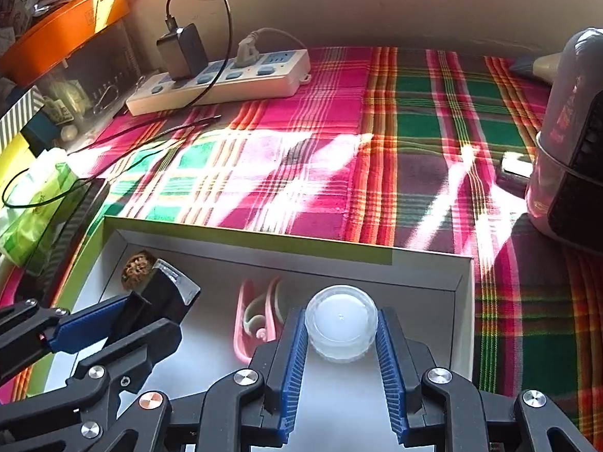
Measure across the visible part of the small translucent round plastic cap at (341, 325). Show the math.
Real size ≈ 3.0 cm
Endpoints: (341, 285), (341, 362)
Apparent size = 362 - 285 = 77 px
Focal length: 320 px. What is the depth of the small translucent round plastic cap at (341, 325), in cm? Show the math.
Distance from the camera = focal length * real size / apparent size = 320 * 3.0 / 77 = 12.5 cm
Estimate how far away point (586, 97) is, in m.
0.098
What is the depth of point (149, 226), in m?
0.179
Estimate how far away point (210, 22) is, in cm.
39.1
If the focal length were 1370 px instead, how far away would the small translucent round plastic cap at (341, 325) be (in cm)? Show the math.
Distance from the camera = focal length * real size / apparent size = 1370 * 3.0 / 77 = 53.4 cm
